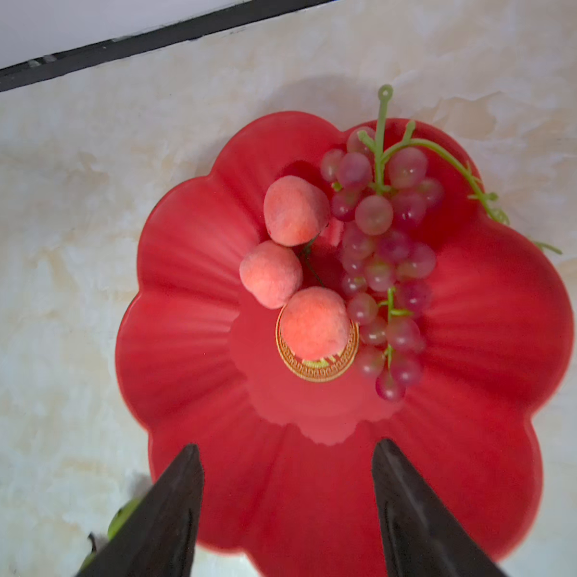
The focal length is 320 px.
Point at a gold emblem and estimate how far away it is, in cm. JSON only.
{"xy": [323, 369], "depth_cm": 22.4}
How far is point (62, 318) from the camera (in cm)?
31.0
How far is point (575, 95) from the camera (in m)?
0.19
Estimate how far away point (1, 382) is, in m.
0.33
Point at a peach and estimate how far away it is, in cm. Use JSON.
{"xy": [295, 207], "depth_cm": 19.2}
